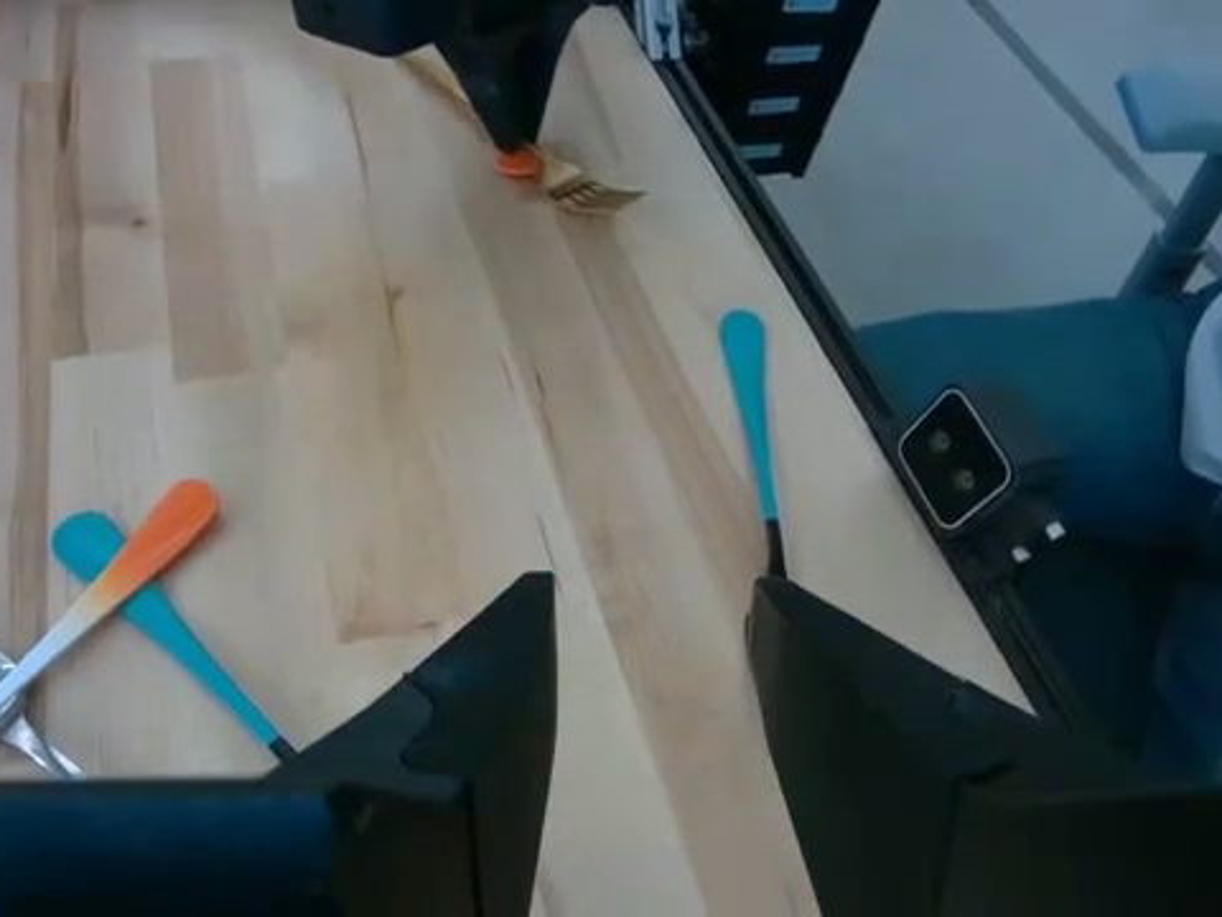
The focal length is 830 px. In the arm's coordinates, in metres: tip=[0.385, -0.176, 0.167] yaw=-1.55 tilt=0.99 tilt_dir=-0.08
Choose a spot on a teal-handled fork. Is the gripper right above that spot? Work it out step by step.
Teal-handled fork: pixel (85, 538)
Going straight down, the gripper lands at: (533, 862)
Error right in the image ≈ -0.158 m
Error up in the image ≈ 0.094 m
Image right, in the arm's axes = (cos(yaw), sin(yaw)) = (cos(-1.55), sin(-1.55)) = (0.021, -1.000)
Image up, in the arm's axes = (-sin(yaw), cos(yaw)) = (1.000, 0.021)
Move = error right × image right + error up × image up = -0.158 × (0.021, -1.000) + 0.094 × (1.000, 0.021) = (0.091, 0.160) m
Target = tip + move = (0.385, -0.176) + (0.091, 0.160) = (0.476, -0.016) m
Distance to move = √(0.091² + 0.160²) = 0.184 m
Lined up (within 0.02 m)? 0.184 ≥ 0.02, so no
